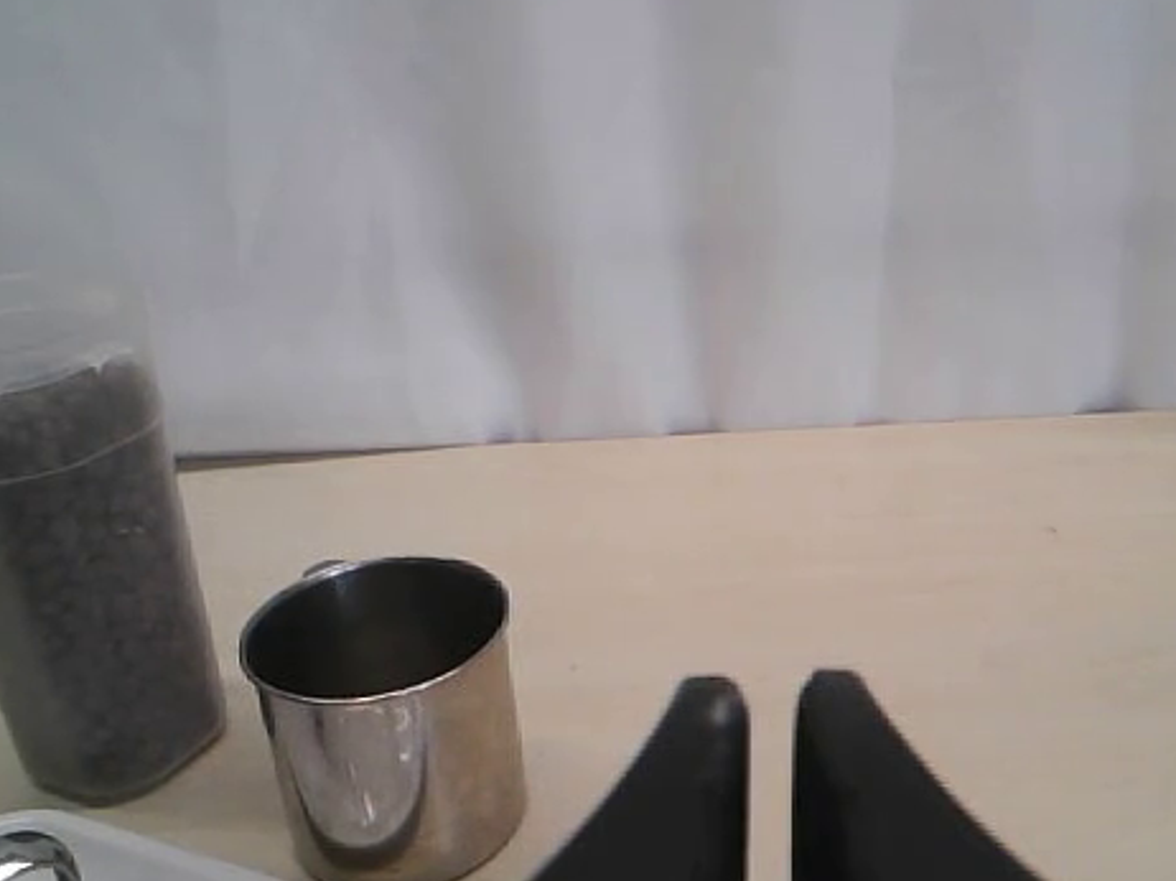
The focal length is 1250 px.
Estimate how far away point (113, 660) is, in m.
0.428
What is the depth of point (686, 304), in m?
0.693
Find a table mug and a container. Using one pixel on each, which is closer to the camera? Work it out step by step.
Table mug: pixel (378, 663), depth ~ 44.2 cm
Container: pixel (49, 502), depth ~ 39.6 cm
Compare the depths: 39.6 < 44.2
Closer: container
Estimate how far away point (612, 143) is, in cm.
65.0
